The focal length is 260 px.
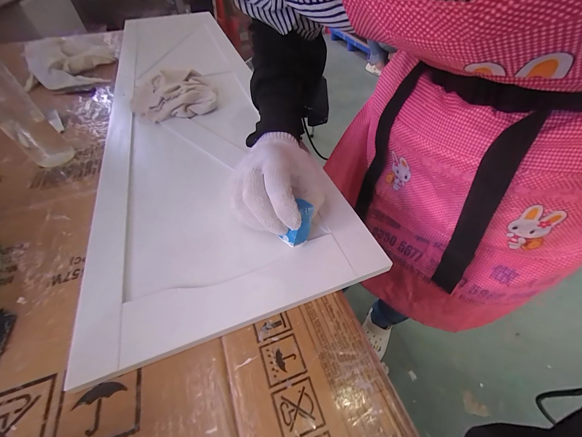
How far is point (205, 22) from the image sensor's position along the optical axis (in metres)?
0.815

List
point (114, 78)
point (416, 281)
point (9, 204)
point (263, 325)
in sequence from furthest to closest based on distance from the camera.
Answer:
1. point (114, 78)
2. point (416, 281)
3. point (9, 204)
4. point (263, 325)

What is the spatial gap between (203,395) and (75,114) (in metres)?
0.576

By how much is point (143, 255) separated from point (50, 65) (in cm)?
60.9

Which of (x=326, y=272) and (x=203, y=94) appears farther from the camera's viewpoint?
(x=203, y=94)

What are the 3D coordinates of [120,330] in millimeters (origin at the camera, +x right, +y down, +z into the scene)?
(-150, 99, 226)

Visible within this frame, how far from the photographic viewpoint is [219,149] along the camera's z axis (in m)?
0.396

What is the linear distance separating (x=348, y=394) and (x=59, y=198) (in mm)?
440

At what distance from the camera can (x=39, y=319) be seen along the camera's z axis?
0.247m

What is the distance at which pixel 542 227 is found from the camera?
0.941 feet

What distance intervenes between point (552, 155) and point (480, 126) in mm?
66

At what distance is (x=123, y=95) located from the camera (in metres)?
0.526

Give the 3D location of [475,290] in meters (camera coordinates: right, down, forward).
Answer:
(0.273, 0.106, 0.378)

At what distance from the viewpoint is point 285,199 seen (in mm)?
237

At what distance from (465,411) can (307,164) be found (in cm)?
99.7

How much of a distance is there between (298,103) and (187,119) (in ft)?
0.722

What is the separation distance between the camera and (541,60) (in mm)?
162

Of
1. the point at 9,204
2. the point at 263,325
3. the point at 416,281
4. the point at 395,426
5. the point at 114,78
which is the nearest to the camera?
the point at 395,426

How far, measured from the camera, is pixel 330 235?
284mm

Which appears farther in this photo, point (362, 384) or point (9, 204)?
point (9, 204)

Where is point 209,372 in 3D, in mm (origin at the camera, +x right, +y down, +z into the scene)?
(-68, 127, 212)

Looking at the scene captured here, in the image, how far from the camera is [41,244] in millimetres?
302

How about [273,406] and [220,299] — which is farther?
[220,299]
